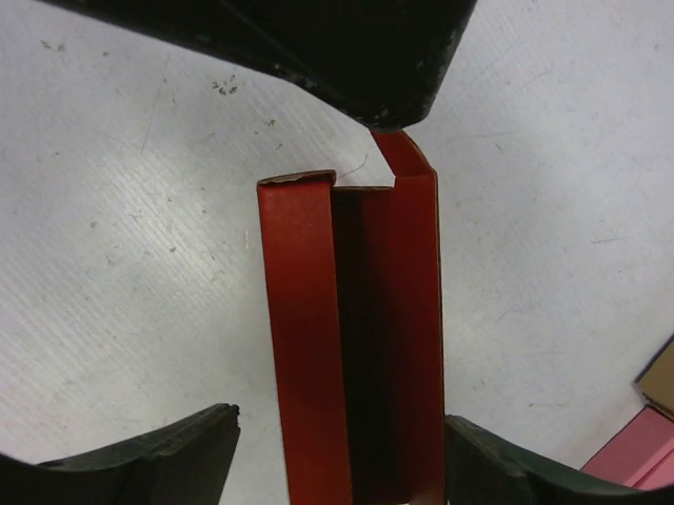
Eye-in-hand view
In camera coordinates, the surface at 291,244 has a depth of 13.2 cm.
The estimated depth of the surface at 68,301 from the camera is 20.3 cm.
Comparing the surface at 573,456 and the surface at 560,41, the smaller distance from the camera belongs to the surface at 560,41.
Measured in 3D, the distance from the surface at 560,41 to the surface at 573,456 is 23.5 cm.
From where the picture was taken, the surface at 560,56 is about 21.3 cm away.
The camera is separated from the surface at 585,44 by 21.3 cm.
